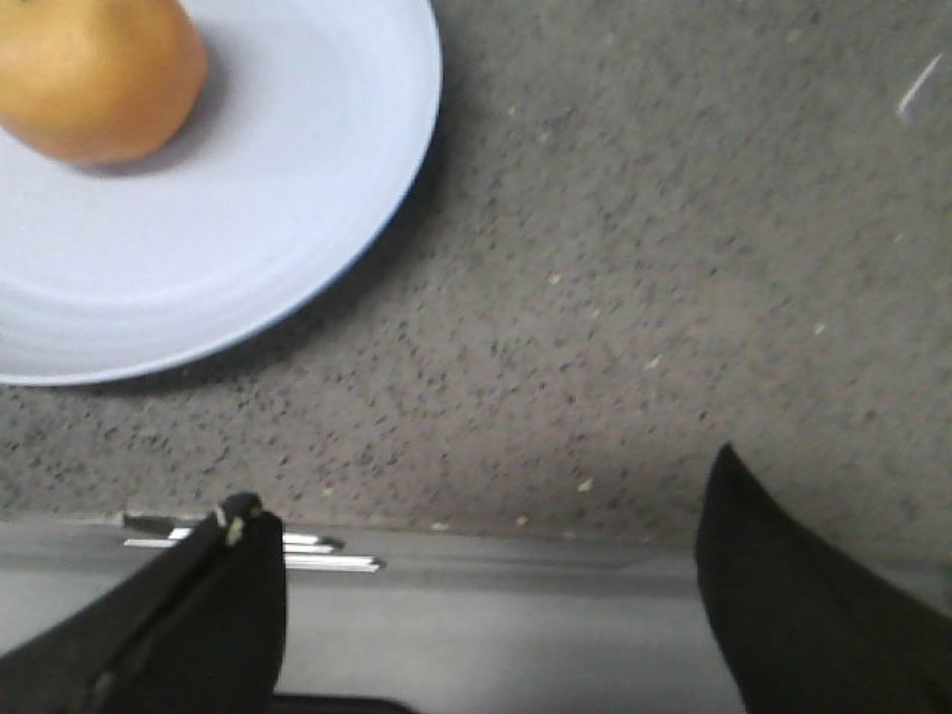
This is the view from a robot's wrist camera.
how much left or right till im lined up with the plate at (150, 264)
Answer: 0.115 m left or so.
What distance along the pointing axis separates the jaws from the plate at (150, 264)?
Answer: Estimated 0.149 m.
